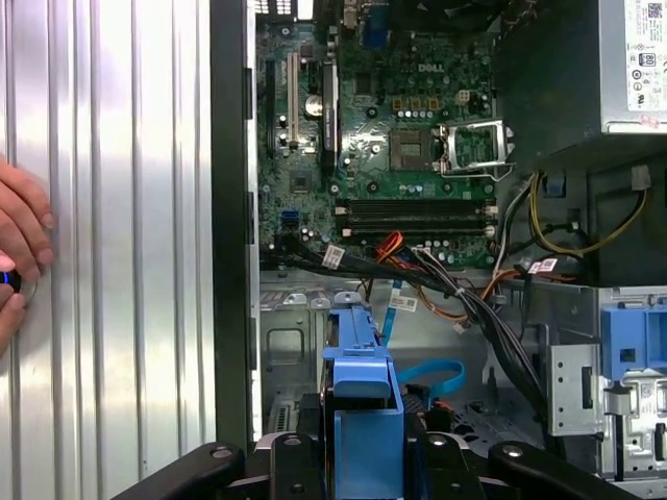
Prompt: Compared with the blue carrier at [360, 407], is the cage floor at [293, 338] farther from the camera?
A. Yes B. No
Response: A. Yes

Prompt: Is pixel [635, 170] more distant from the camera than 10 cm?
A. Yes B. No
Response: A. Yes

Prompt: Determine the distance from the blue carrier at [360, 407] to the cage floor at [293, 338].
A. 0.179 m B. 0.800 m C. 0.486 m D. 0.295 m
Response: D. 0.295 m

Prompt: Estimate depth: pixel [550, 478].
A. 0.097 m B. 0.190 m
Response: A. 0.097 m

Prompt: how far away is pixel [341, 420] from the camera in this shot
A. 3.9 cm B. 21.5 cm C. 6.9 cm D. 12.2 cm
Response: D. 12.2 cm

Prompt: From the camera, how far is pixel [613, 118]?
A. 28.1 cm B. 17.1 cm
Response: A. 28.1 cm

